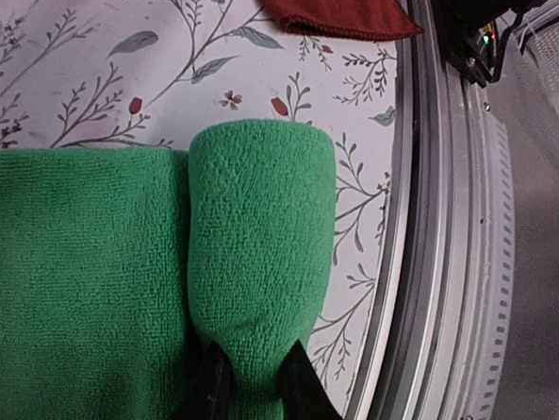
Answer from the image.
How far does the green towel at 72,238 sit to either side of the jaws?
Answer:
5.8 centimetres to the left.
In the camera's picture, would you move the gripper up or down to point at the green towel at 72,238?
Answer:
Up.
